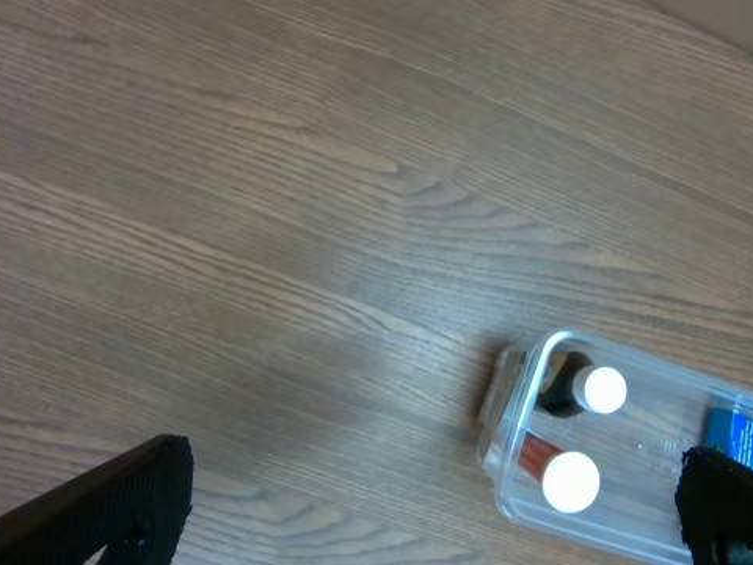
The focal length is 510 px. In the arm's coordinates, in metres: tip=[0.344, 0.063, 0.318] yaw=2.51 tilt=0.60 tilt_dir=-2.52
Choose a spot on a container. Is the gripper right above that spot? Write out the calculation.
Container: pixel (636, 440)
Going straight down, the gripper lands at: (348, 367)
Gap right in the image: about 0.256 m
Gap up in the image: about -0.065 m
Image right, in the arm's axes = (cos(yaw), sin(yaw)) = (cos(2.51), sin(2.51)) = (-0.807, 0.590)
Image up, in the arm's axes = (-sin(yaw), cos(yaw)) = (-0.590, -0.807)
Move = gap right * image right + gap up * image up = 0.256 * (-0.807, 0.590) + (-0.065) * (-0.590, -0.807) = (-0.168, 0.203) m
New position = tip + move = (0.344, 0.063) + (-0.168, 0.203) = (0.176, 0.266) m
Distance to move = sqrt((-0.168)^2 + 0.203^2) = 0.264 m
Lined up (within 0.02 m)? 0.264 >= 0.02, so no
